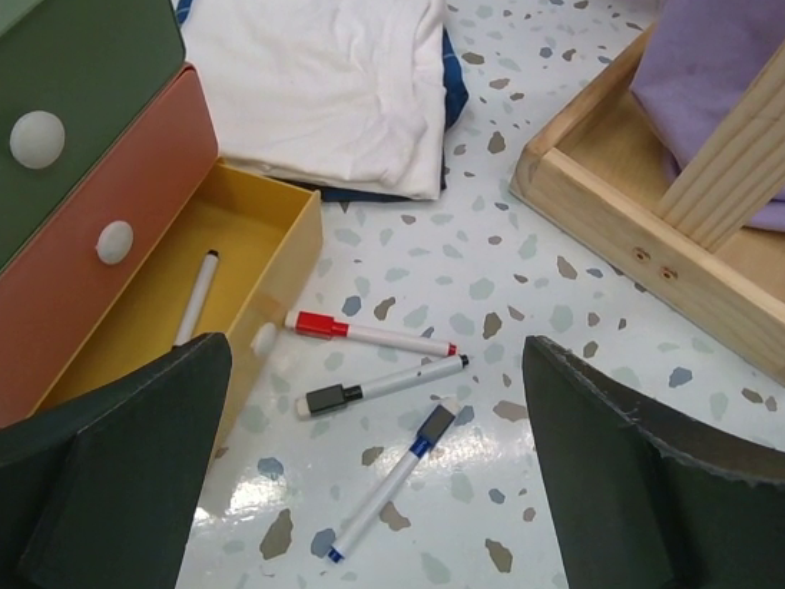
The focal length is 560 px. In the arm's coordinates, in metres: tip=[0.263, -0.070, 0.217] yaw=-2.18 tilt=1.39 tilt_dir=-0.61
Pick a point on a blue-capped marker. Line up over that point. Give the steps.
Blue-capped marker: at (446, 412)
Spot straight below the gripper: (374, 483)
Gap right in the image ≈ 0.042 m
Gap up in the image ≈ 0.039 m
Image right, in the arm's axes = (cos(yaw), sin(yaw)) = (cos(-2.18), sin(-2.18)) = (-0.572, -0.820)
Image up, in the arm's axes = (-sin(yaw), cos(yaw)) = (0.820, -0.572)
Move = gap right × image right + gap up × image up = 0.042 × (-0.572, -0.820) + 0.039 × (0.820, -0.572) = (0.008, -0.057) m
New position = tip + move = (0.263, -0.070) + (0.008, -0.057) = (0.271, -0.127) m
Length of the move = √(0.008² + (-0.057)²) = 0.058 m
Lined up before the move (within 0.02 m)? 0.058 ≥ 0.02, so no
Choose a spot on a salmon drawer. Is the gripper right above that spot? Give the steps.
Salmon drawer: at (3, 357)
Spot straight below the gripper: (374, 483)
Gap right in the image ≈ -0.155 m
Gap up in the image ≈ 0.026 m
Image right, in the arm's axes = (cos(yaw), sin(yaw)) = (cos(-2.18), sin(-2.18)) = (-0.572, -0.820)
Image up, in the arm's axes = (-sin(yaw), cos(yaw)) = (0.820, -0.572)
Move = gap right × image right + gap up × image up = -0.155 × (-0.572, -0.820) + 0.026 × (0.820, -0.572) = (0.110, 0.112) m
New position = tip + move = (0.263, -0.070) + (0.110, 0.112) = (0.373, 0.042) m
Length of the move = √(0.110² + 0.112²) = 0.157 m
Lined up (within 0.02 m)? 0.157 ≥ 0.02, so no
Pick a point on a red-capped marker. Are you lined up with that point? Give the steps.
Red-capped marker: at (318, 326)
Spot straight below the gripper: (374, 483)
Gap right in the image ≈ -0.039 m
Gap up in the image ≈ 0.092 m
Image right, in the arm's axes = (cos(yaw), sin(yaw)) = (cos(-2.18), sin(-2.18)) = (-0.572, -0.820)
Image up, in the arm's axes = (-sin(yaw), cos(yaw)) = (0.820, -0.572)
Move = gap right × image right + gap up × image up = -0.039 × (-0.572, -0.820) + 0.092 × (0.820, -0.572) = (0.098, -0.021) m
New position = tip + move = (0.263, -0.070) + (0.098, -0.021) = (0.361, -0.091) m
Length of the move = √(0.098² + (-0.021)²) = 0.100 m
Lined up (within 0.02 m)? 0.100 ≥ 0.02, so no
